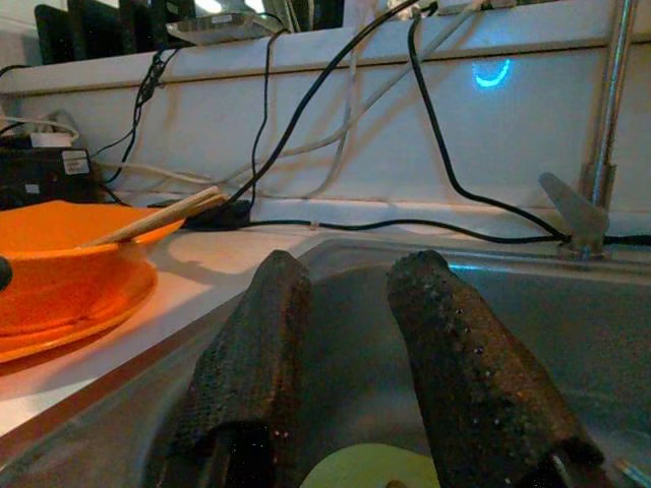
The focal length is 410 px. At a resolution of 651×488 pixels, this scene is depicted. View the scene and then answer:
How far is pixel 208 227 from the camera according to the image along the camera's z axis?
539 millimetres

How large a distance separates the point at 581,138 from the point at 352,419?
0.36 metres

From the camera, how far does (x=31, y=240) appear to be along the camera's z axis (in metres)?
0.33

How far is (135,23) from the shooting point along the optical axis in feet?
2.12

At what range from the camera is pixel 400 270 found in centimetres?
9.8

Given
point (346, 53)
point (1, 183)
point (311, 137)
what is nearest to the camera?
point (346, 53)

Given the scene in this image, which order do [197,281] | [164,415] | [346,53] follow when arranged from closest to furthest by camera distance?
[164,415] → [197,281] → [346,53]

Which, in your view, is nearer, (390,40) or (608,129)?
(608,129)

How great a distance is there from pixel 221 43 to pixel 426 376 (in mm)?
543

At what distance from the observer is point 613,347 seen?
0.35m

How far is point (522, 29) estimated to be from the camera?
1.283ft

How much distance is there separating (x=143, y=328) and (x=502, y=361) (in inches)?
10.20

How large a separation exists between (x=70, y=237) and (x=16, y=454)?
216 millimetres

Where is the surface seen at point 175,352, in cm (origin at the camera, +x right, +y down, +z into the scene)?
(-8.6, 6.6, 24.1)

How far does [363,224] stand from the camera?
51.1 centimetres

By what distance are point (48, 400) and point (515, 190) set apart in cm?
44.4

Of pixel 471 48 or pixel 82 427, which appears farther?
pixel 471 48

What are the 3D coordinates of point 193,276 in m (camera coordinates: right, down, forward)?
(-0.117, 0.032, 0.374)

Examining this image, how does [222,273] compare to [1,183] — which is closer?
[222,273]

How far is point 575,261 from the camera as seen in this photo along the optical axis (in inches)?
14.83

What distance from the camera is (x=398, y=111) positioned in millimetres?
466

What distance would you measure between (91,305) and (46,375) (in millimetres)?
47

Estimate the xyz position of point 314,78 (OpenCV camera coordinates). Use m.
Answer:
(-0.007, -0.198, 0.490)
